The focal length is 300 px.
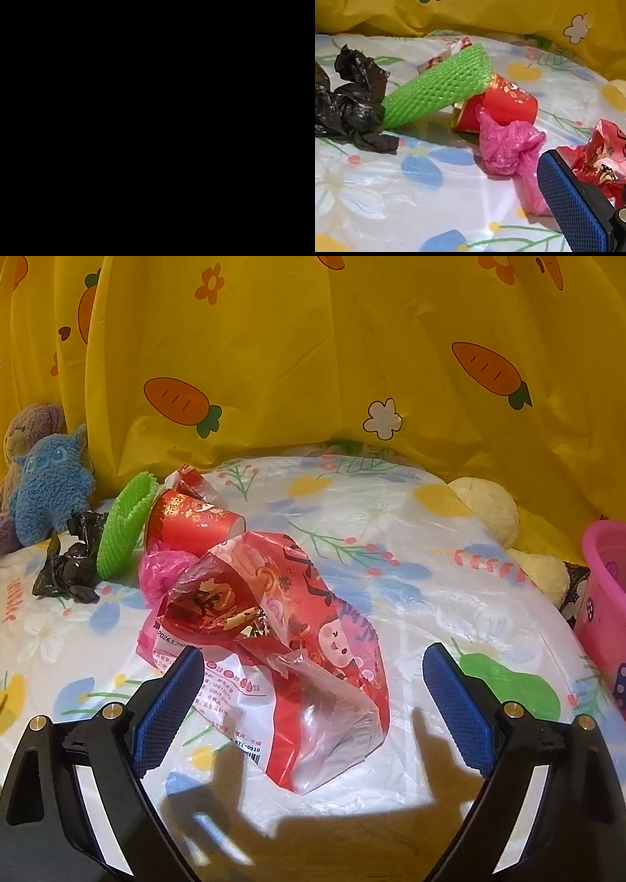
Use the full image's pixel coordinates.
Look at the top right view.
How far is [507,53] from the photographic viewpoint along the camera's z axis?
0.532 meters

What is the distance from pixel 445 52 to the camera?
0.361 meters

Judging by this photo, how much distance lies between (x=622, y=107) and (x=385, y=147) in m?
0.408

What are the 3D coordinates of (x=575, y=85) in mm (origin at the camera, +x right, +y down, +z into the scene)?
(187, -65, 489)

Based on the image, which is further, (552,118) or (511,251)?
(552,118)

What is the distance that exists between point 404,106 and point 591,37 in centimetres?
46.7

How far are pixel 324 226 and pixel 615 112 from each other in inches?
17.79

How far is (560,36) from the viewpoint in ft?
1.793

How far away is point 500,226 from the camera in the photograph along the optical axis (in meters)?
0.230

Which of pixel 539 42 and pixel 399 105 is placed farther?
pixel 539 42

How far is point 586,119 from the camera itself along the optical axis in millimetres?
420

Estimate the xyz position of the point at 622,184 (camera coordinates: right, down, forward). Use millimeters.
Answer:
(141, 58, 239)

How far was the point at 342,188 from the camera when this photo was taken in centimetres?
21.9

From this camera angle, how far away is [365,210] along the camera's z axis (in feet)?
0.686

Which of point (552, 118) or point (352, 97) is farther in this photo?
point (552, 118)

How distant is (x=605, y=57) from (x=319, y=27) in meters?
0.630

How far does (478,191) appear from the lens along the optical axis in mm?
259
